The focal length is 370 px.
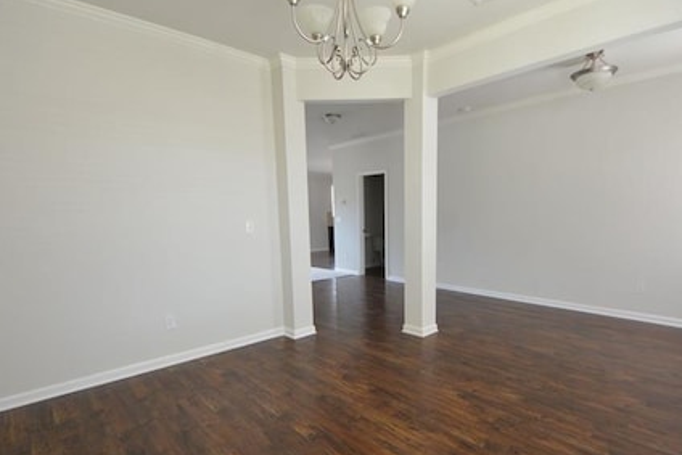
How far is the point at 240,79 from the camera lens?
379cm

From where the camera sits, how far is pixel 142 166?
10.6 ft

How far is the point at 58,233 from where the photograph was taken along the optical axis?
2.86 meters

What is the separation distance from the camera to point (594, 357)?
3020mm

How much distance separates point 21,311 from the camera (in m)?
2.72

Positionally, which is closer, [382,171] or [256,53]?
[256,53]

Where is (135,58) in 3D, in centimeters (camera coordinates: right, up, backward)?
(-158, 130, -324)

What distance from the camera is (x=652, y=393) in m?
2.37

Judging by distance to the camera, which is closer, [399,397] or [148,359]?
[399,397]

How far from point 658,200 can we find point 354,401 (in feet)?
13.2

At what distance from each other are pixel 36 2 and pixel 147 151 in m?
1.08

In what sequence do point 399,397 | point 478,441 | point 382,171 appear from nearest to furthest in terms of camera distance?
point 478,441
point 399,397
point 382,171

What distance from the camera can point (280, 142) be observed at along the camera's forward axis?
12.9 ft

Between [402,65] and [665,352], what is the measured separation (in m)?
3.65

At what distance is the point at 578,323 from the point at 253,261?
3711 millimetres

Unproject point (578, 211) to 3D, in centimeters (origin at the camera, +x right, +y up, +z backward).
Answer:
(307, 19, -453)

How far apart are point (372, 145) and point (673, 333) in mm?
5466

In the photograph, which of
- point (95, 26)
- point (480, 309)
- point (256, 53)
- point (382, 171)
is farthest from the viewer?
point (382, 171)

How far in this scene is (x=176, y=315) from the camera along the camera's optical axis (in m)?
3.37

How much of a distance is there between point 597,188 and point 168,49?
15.7 ft

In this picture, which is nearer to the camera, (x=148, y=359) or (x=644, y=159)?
(x=148, y=359)

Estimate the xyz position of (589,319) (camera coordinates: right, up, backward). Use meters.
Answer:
(3.03, -1.12, -4.14)

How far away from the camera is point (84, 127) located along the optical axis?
9.84 feet
